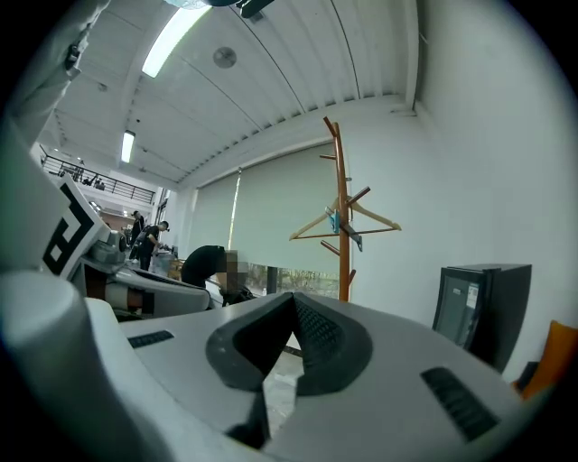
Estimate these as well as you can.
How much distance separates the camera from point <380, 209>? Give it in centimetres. 105.7 cm
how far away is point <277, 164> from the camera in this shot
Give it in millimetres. 1976 mm
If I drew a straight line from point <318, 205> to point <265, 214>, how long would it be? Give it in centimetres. 76.7 cm
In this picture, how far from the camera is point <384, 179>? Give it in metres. 1.077 m
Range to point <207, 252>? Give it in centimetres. 145.6 cm
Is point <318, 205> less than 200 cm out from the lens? Yes
